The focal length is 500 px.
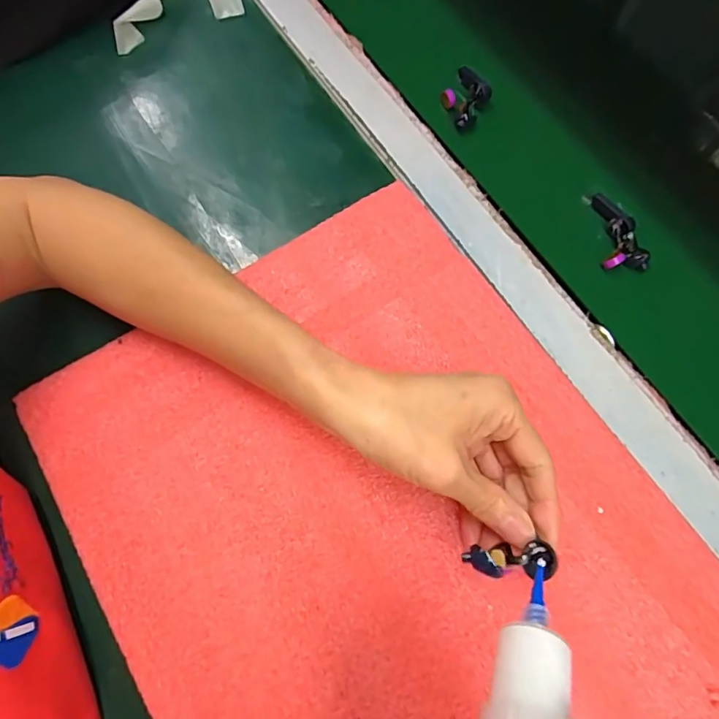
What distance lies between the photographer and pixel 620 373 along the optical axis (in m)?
0.289

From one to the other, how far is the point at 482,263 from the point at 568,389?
0.094m

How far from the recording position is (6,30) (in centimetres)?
37.0

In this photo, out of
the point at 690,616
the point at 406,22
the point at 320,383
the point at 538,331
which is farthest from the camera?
the point at 406,22

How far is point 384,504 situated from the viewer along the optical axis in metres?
0.261

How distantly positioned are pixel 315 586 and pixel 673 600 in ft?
0.573

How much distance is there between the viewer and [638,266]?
30.6cm

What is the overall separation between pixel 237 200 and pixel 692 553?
33.4 cm

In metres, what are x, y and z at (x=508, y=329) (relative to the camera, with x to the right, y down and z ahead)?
(0.087, -0.017, 0.288)

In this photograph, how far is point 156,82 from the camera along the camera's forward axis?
380 mm

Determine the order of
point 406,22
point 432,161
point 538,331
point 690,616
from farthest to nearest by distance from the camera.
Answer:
point 406,22 > point 432,161 > point 538,331 > point 690,616

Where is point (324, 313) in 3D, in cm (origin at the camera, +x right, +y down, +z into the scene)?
(-2.1, -2.7, 29.7)

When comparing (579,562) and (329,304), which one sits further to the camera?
(329,304)

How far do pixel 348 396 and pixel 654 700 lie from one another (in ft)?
0.655

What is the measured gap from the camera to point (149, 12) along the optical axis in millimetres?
391

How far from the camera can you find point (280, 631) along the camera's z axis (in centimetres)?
24.2

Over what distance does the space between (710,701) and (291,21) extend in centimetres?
50.4

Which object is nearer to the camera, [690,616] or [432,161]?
[690,616]

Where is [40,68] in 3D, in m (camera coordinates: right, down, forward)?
(-0.250, -0.228, 0.389)

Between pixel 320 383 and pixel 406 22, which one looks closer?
pixel 320 383

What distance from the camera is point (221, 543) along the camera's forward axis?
255 mm

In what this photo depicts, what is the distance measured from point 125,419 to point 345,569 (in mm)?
147

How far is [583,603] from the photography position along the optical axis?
0.242 m
